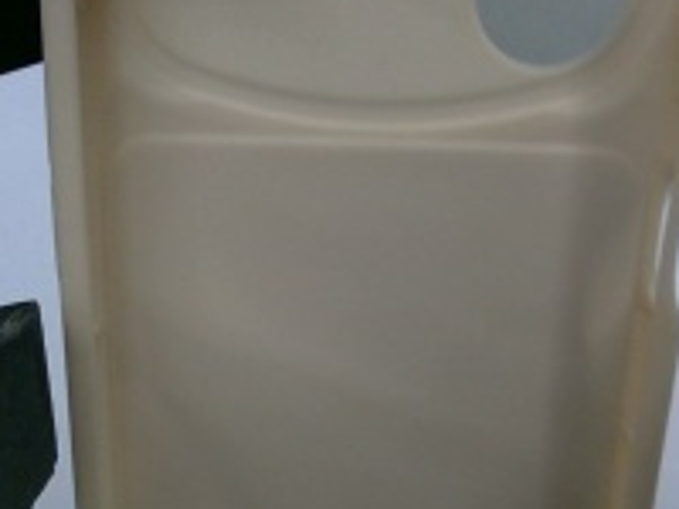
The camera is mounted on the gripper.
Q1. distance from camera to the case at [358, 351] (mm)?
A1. 86

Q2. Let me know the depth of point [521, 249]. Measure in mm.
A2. 84

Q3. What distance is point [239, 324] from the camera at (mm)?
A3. 86

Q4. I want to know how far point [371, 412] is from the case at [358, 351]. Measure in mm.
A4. 8

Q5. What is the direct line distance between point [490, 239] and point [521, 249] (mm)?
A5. 4

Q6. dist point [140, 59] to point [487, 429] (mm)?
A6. 64

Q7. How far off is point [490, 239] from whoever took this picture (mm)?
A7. 83

